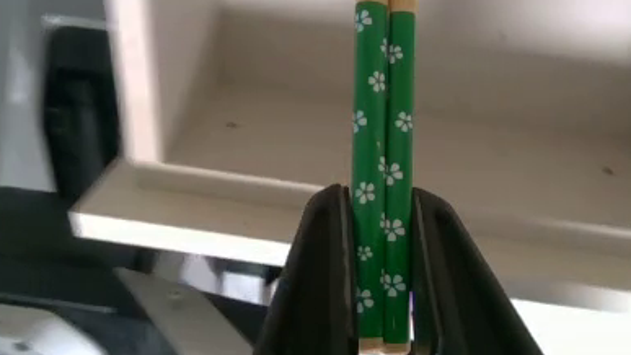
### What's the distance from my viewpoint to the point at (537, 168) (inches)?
13.8in

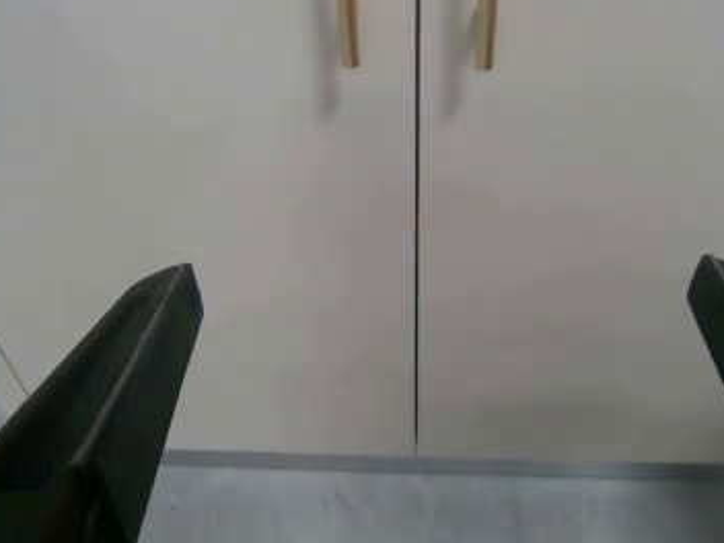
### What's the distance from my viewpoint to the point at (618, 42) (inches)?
14.3in

